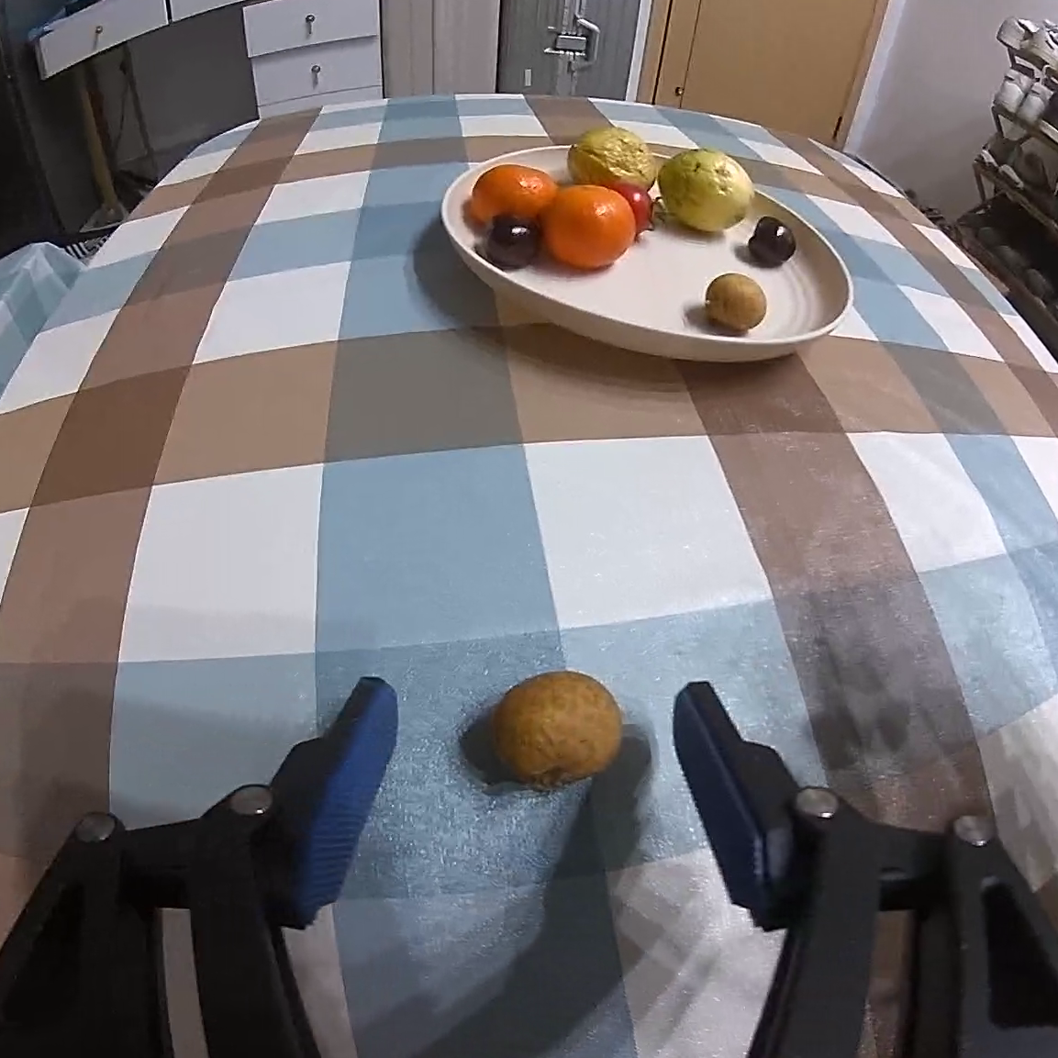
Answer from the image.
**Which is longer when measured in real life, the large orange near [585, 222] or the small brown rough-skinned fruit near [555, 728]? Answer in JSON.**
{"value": "large orange"}

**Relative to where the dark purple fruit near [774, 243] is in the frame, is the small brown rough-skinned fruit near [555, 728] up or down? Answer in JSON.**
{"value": "down"}

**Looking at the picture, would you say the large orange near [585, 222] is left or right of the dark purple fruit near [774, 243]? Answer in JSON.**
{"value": "left"}

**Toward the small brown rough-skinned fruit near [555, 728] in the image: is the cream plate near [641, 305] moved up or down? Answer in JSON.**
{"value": "down"}

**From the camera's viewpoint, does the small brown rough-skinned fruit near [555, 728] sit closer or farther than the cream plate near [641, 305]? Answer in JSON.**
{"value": "closer"}

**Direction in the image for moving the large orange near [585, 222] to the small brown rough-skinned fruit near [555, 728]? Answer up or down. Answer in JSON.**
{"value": "down"}

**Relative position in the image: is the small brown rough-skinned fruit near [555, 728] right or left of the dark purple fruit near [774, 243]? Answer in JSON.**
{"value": "left"}

